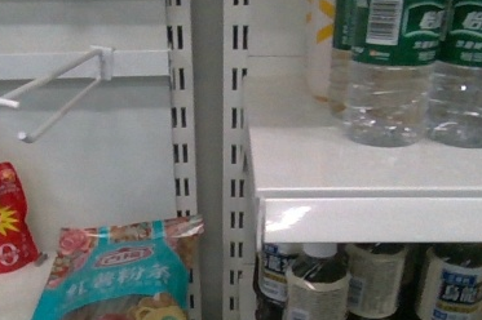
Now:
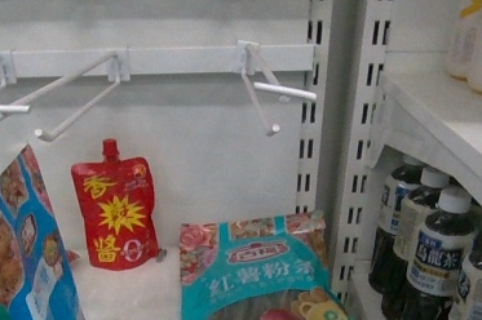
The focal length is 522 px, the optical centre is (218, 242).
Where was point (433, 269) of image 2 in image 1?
[274, 274]
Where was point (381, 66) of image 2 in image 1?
[245, 70]
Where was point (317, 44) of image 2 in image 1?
[178, 49]
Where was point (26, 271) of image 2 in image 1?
out of view
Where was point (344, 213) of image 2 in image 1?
[226, 217]
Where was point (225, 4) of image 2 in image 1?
[81, 10]
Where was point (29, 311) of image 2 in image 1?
out of view
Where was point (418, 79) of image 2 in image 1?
[274, 84]
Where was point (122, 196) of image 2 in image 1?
out of view
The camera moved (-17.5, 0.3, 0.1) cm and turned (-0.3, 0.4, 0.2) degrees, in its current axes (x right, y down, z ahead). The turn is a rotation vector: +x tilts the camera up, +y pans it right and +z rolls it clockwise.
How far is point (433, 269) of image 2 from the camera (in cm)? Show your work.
Match in image 1: (274, 274)
Lens distortion: small
With the camera's turn undone = (274, 274) rotated by (0.3, -0.4, -0.2) degrees = (270, 271)
Disparity in x = 270 - 433 = -163 px
Pixels from centre = 270 - 218 = 52 px
Depth = (focal length · move right - pixels from centre · move ahead) / disparity = (522 · (-17.5) - 52 · 0.1) / (-163) = (-9135 - 5.2) / (-163) = -9140.2 / (-163) = 56.1 cm
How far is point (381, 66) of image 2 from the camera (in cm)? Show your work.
Match in image 1: (245, 70)
Lens distortion: small
With the camera's turn undone = (245, 70) rotated by (0.3, -0.4, -0.2) degrees = (241, 67)
Disparity in x = 241 - 381 = -140 px
Pixels from centre = 241 - 218 = 23 px
Depth = (focal length · move right - pixels from centre · move ahead) / disparity = (522 · (-17.5) - 23 · 0.1) / (-140) = (-9135 - 2.3) / (-140) = -9137.3 / (-140) = 65.3 cm
